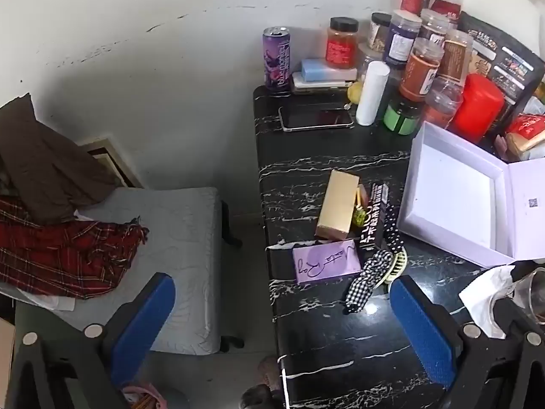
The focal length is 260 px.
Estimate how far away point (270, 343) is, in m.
0.970
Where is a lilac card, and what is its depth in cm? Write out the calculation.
Location: (319, 261)
Edge pixels: (323, 243), (329, 278)
Span in pixels = √((329 - 323)² + (278 - 243)²) = 36 px
Physical span ≈ 4.9 cm
Distance = focal length · physical span / span in pixels = 260 · 4.9 / 36 = 35.4 cm
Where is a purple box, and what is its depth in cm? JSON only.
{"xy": [484, 209], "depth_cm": 39.8}
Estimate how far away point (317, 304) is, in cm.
33.4
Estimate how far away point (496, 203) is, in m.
0.402
